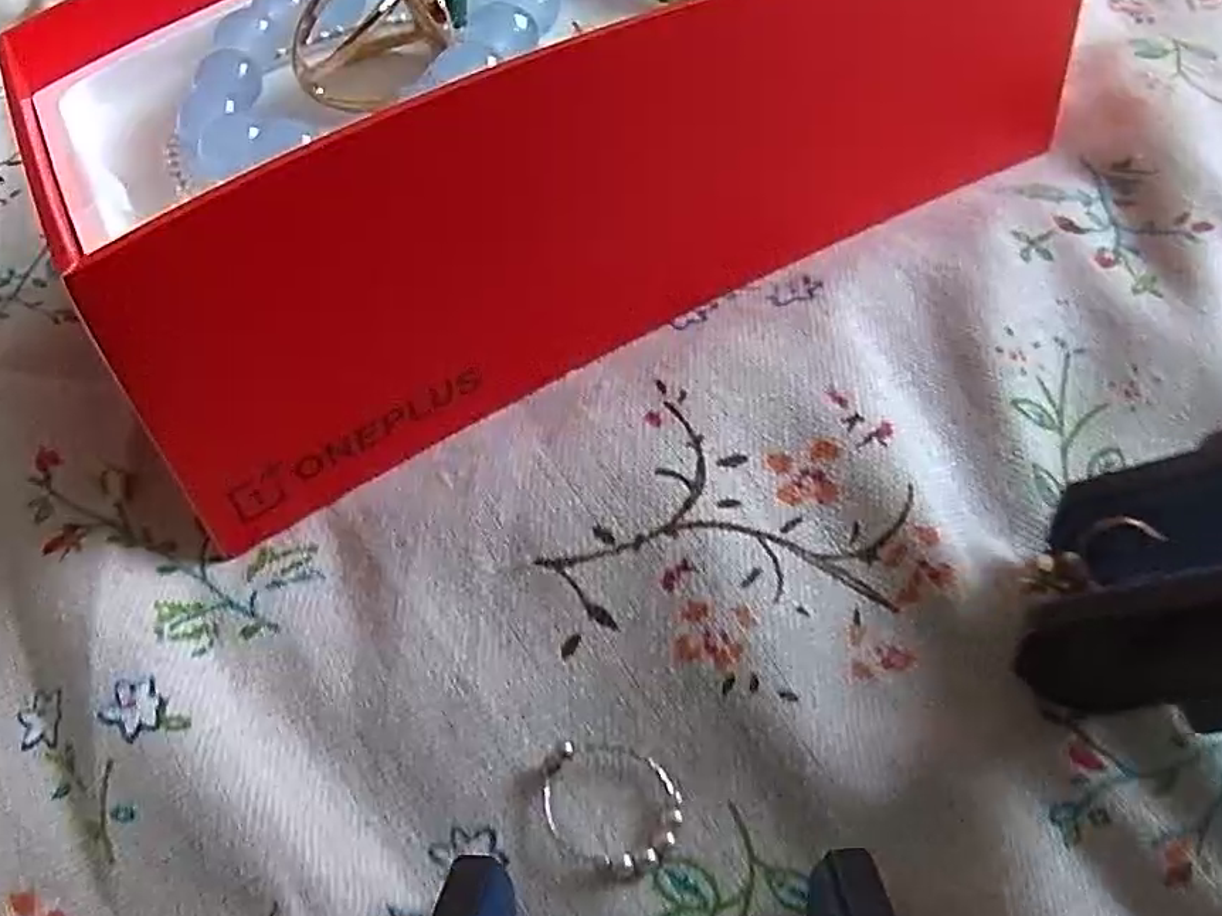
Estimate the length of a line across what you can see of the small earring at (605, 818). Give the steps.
True size ≈ 1.6 cm
Edges: (591, 866), (627, 747)
Size in the image = sqrt((627 - 591)^2 + (866 - 747)^2) = 124 px
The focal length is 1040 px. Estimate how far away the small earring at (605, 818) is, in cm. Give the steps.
Distance from the camera = focal length * true size / size in the image = 1040 * 1.6 / 124 = 13.4 cm
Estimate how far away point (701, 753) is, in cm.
13.0
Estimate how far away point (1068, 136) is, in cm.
19.2
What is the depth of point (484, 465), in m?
0.152
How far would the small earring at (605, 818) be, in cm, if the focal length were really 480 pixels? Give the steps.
Distance from the camera = focal length * true size / size in the image = 480 * 1.6 / 124 = 6.2 cm
